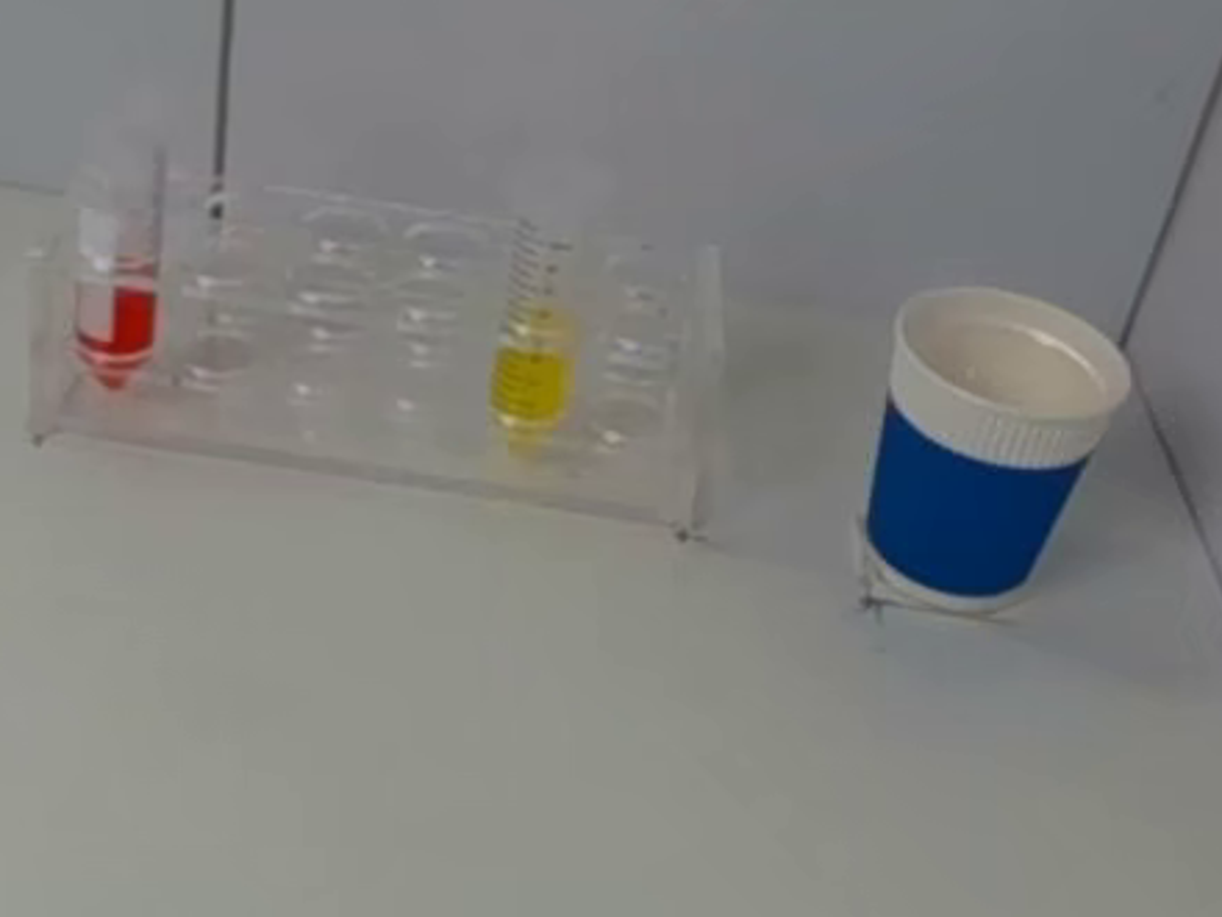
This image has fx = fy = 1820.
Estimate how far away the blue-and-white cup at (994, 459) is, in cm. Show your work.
Actual size ~ 10.8 cm
Opposite edges: (969, 611), (1022, 299)
Apparent size = sqrt((1022 - 969)**2 + (611 - 299)**2) = 316 px
Distance from the camera = focal length * actual size / apparent size = 1820 * 10.8 / 316 = 62.2 cm
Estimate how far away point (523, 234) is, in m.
0.695
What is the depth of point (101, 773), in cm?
51.5
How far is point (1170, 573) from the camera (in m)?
0.660
